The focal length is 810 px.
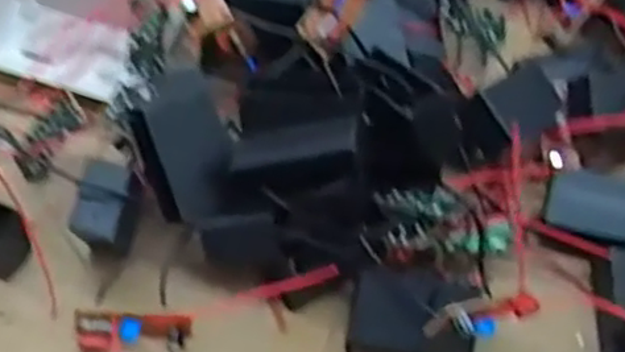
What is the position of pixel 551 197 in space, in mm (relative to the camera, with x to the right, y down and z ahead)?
(103, 9, 355)

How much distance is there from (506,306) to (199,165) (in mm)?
125

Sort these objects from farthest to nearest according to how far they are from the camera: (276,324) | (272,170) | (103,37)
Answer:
(103,37) > (276,324) > (272,170)

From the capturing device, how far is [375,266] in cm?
30.7

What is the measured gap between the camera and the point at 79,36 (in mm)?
379

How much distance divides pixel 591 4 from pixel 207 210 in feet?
0.767

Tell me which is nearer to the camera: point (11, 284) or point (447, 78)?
point (11, 284)

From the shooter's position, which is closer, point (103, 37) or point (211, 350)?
point (211, 350)

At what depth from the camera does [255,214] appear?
0.986 feet

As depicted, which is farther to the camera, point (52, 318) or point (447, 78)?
point (447, 78)

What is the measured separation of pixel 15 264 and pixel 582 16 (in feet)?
0.952

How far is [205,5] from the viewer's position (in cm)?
29.9

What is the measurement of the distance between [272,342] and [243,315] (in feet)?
0.054

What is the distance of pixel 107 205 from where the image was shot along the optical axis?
0.292m

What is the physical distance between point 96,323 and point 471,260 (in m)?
0.152

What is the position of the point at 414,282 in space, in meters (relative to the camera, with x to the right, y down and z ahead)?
(0.039, 0.041, 0.310)

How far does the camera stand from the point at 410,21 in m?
0.413

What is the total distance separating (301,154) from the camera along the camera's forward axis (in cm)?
29.3

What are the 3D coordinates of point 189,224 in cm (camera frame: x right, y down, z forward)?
(-4.7, 1.8, 30.5)

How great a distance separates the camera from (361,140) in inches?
11.63

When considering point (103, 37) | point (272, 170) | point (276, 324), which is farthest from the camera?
point (103, 37)

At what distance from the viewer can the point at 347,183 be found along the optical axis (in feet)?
0.959
